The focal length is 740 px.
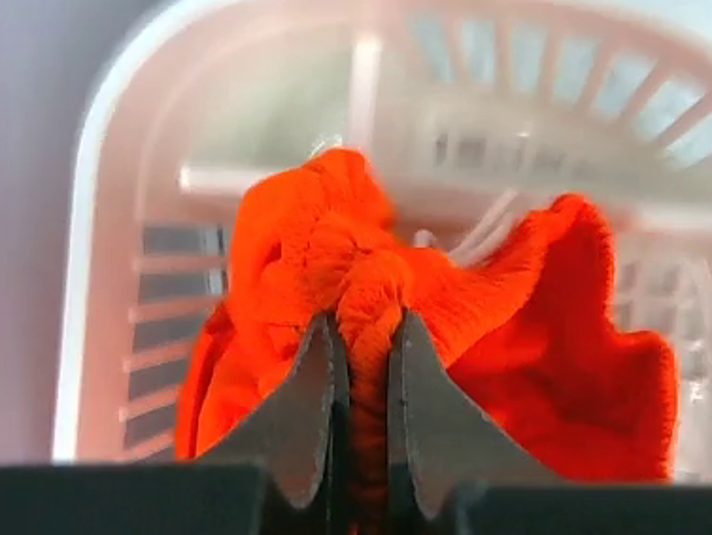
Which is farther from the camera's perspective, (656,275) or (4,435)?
(656,275)

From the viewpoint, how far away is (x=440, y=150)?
0.424m

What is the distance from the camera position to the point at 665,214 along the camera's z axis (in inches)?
12.13

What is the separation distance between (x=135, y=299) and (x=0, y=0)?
0.491 feet

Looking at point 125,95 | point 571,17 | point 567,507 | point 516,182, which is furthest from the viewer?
point 516,182

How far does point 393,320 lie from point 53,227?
0.279 m

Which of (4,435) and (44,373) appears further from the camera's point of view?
(44,373)

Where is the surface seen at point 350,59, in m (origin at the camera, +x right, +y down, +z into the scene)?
(-0.002, -0.096, 0.337)

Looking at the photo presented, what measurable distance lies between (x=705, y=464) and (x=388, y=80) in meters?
0.269

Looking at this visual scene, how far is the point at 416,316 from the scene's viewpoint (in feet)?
0.455

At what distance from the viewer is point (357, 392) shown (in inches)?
4.19

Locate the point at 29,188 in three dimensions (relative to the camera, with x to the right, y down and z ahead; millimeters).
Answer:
(-152, -37, 348)

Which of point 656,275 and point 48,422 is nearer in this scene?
point 48,422

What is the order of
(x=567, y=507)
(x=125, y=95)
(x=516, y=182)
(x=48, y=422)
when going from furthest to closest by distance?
(x=516, y=182), (x=48, y=422), (x=125, y=95), (x=567, y=507)

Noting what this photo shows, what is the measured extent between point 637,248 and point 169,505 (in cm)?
37.5

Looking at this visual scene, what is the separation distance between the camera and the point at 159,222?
1.168 feet

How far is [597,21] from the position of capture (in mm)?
270

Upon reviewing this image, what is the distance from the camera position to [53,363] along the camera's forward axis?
0.355 meters

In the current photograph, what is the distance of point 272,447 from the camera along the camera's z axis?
0.084m

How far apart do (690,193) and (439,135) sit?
14.5cm

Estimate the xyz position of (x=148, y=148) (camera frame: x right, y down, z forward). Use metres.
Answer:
(-0.092, -0.053, 0.330)

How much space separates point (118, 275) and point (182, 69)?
94mm

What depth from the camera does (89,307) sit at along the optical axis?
31.3cm
